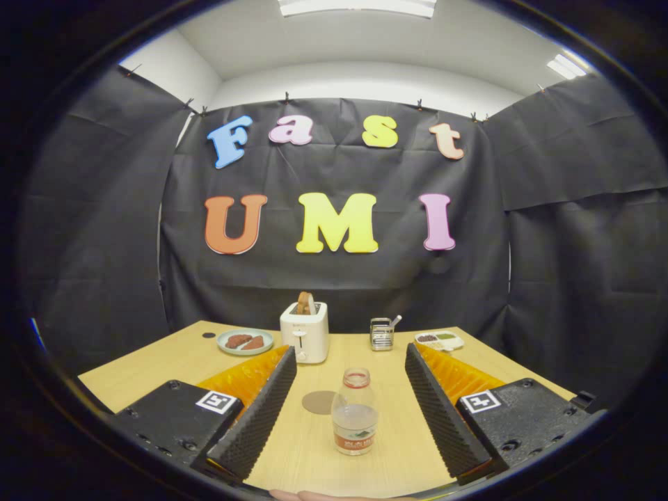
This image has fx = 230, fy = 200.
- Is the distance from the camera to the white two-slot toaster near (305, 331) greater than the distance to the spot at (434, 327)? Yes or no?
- no
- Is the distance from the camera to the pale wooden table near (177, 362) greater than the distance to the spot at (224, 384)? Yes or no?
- yes
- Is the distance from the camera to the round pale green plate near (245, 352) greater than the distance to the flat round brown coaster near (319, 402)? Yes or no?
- yes
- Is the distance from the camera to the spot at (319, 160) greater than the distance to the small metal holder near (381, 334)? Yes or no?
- yes
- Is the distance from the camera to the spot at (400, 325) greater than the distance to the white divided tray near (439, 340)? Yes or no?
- yes
